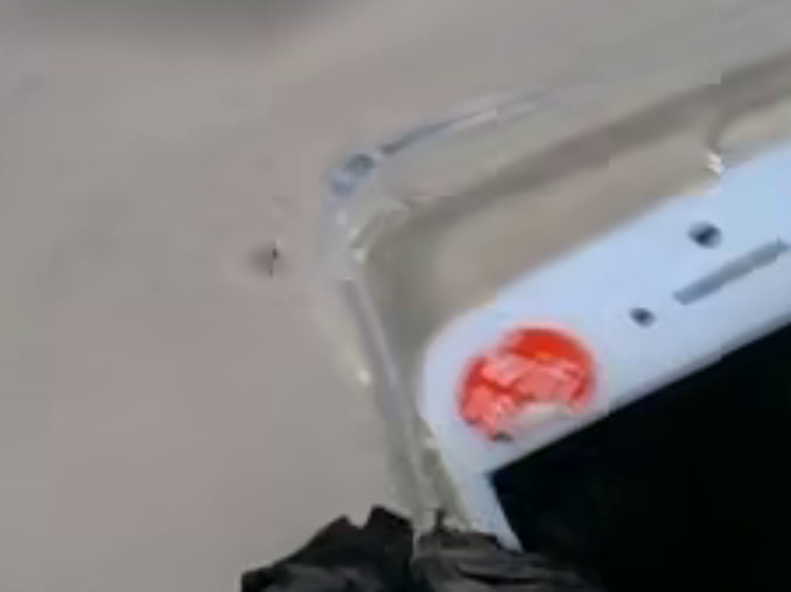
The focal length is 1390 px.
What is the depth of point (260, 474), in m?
0.127
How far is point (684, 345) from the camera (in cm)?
12.0
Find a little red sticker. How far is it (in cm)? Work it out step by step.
Pixel: (526, 380)
Opposite edges: (459, 402), (590, 353)
Size in pixels = √((590 - 459)² + (402 - 353)²) = 140 px
Actual size ≈ 1.2 cm
Depth = focal length × actual size / size in pixels = 1390 × 1.2 / 140 = 11.9 cm
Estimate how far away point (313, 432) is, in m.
0.129
